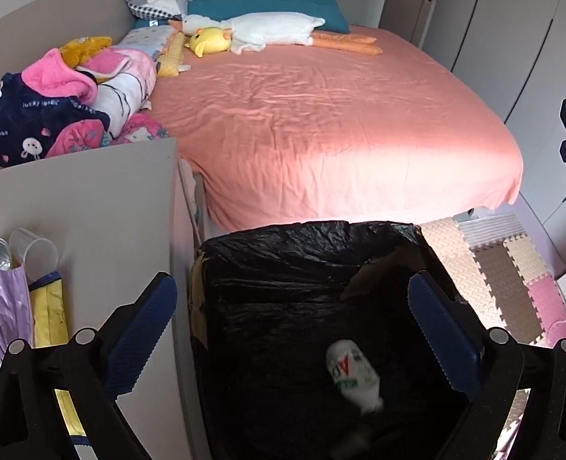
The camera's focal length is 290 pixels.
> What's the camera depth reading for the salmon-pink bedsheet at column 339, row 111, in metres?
0.921 metres
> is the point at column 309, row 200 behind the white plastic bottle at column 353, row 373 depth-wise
yes
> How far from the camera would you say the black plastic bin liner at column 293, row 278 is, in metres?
0.441 metres
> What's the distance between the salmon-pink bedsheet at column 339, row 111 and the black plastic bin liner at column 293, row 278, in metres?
0.706 metres
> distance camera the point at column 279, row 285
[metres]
0.449 metres
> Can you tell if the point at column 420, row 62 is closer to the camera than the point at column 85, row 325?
no
